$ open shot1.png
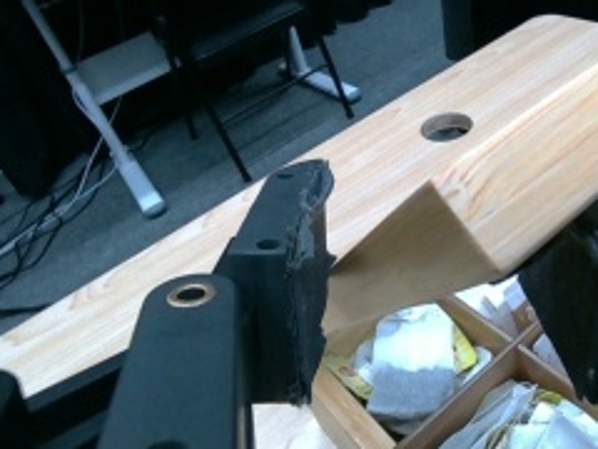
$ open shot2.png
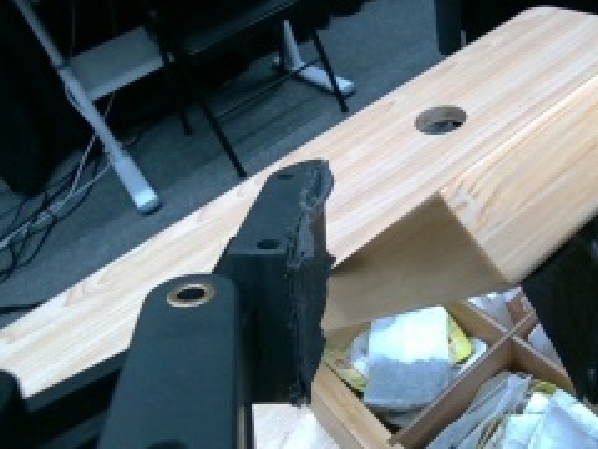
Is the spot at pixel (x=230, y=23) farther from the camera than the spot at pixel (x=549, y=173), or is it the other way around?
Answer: The farther one is the spot at pixel (x=230, y=23).
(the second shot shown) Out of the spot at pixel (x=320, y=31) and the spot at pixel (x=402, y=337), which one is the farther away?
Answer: That would be the spot at pixel (x=320, y=31).
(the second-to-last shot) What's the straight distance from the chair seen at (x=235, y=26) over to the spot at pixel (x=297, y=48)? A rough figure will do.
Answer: Close to 0.5 m.
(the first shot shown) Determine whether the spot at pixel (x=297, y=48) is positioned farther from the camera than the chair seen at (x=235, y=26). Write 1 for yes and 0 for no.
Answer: 1
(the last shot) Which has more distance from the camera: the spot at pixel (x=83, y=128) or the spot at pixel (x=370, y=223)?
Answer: The spot at pixel (x=83, y=128) sits farther back.
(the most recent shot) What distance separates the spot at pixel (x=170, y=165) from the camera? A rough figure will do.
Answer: The depth is 2.0 m.
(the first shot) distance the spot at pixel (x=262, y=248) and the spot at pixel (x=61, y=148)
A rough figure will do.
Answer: Estimated: 2.3 m.
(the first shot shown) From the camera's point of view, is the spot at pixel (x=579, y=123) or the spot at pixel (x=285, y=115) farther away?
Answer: the spot at pixel (x=285, y=115)
